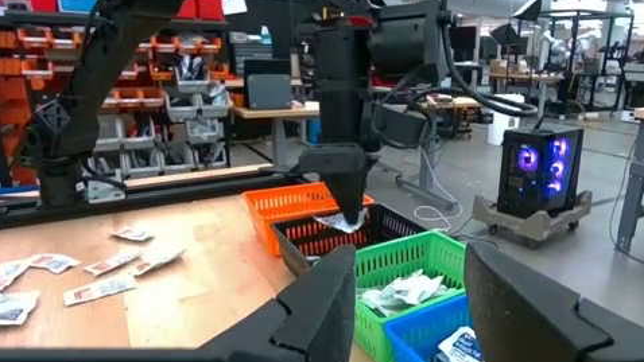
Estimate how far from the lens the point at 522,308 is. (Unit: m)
The point at 522,308 sits about 0.071m away.
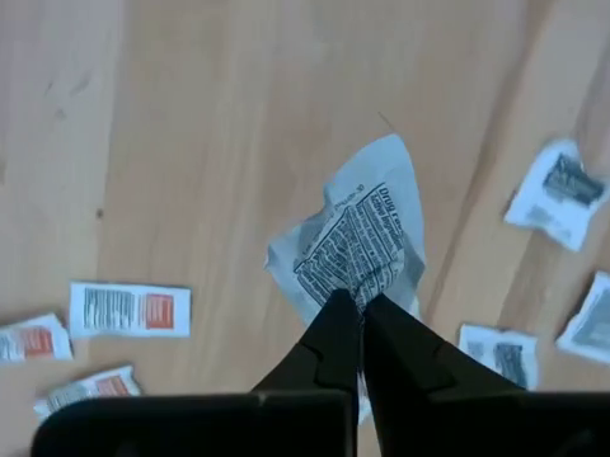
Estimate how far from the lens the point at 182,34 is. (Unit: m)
The point at 182,34 sits about 0.191m away.
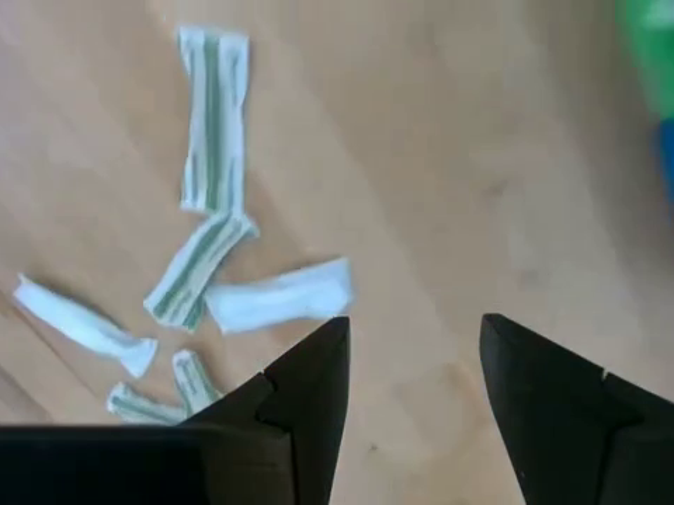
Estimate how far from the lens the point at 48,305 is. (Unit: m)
The point at 48,305 sits about 0.282m away.
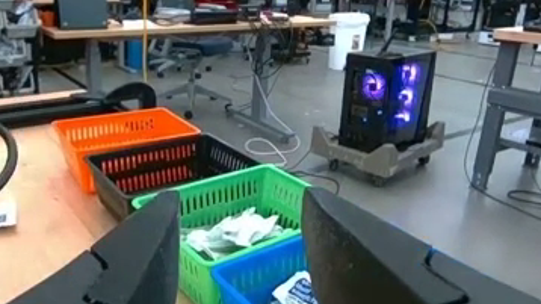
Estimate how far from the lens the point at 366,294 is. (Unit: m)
The point at 366,294 sits about 0.079m away.
